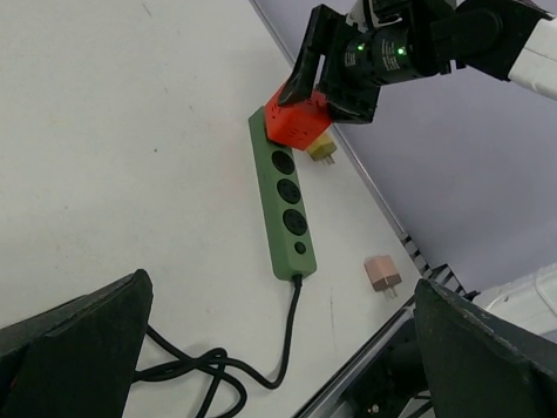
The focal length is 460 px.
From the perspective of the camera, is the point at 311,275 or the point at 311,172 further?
the point at 311,172

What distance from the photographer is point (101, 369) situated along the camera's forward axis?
114 millimetres

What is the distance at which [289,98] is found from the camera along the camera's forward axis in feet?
1.752

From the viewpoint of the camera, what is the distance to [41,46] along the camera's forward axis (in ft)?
1.631

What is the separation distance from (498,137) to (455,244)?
196mm

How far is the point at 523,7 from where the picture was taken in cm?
37.1

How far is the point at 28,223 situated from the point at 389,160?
1.972ft

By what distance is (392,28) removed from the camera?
434mm

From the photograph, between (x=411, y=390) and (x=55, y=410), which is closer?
(x=55, y=410)

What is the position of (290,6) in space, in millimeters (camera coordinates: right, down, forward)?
(23, -375, 869)

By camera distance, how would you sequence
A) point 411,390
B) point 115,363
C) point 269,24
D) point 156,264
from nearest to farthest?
point 115,363, point 156,264, point 411,390, point 269,24

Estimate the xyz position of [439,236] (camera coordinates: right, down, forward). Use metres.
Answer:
(0.286, 0.049, 0.801)

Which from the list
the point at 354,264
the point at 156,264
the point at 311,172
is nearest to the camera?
the point at 156,264

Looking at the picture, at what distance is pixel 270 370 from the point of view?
0.474 meters

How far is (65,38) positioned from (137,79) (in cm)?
8.5

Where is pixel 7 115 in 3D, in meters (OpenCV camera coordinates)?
(-0.249, -0.085, 0.435)

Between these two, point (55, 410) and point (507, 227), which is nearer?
point (55, 410)

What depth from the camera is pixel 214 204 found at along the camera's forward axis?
539mm

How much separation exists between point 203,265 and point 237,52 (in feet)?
1.258

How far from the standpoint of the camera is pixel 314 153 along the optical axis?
2.314 ft

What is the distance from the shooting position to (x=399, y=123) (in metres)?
0.795

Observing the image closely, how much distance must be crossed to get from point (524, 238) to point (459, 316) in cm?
70.2

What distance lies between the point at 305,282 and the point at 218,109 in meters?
0.258
